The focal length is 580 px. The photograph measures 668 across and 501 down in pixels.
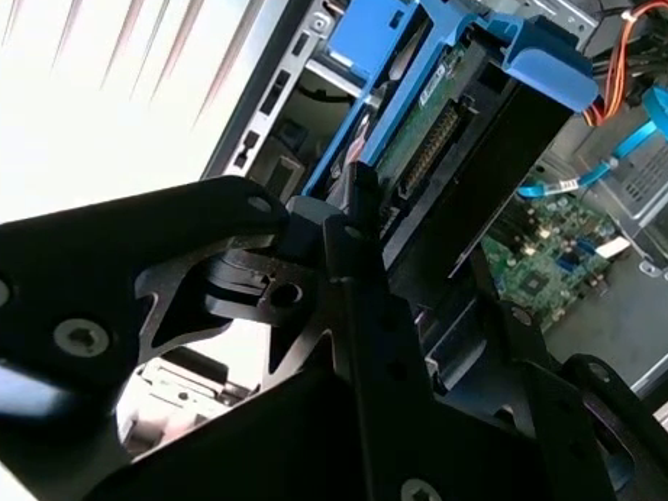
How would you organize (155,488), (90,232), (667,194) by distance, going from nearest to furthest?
(155,488) → (90,232) → (667,194)

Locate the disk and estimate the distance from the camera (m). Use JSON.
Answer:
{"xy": [433, 135], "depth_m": 0.137}

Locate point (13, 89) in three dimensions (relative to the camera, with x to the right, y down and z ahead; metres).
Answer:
(-0.264, -0.133, 0.490)

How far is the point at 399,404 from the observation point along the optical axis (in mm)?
79

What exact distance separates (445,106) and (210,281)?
7.0cm

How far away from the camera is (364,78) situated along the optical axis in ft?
1.01

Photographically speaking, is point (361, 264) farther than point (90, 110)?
No

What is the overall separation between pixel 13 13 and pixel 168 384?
12.27 inches

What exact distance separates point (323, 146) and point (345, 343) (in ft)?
1.36

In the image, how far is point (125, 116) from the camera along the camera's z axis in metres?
0.50

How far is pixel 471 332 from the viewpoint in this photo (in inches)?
5.09

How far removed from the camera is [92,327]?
73 millimetres

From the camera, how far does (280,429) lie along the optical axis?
0.244 ft

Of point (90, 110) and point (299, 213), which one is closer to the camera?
point (299, 213)

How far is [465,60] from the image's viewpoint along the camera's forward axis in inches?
5.45

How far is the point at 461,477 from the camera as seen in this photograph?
74mm

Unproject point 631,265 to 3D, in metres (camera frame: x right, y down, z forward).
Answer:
(0.266, 0.014, 0.495)

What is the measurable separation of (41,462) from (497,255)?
1.612 feet
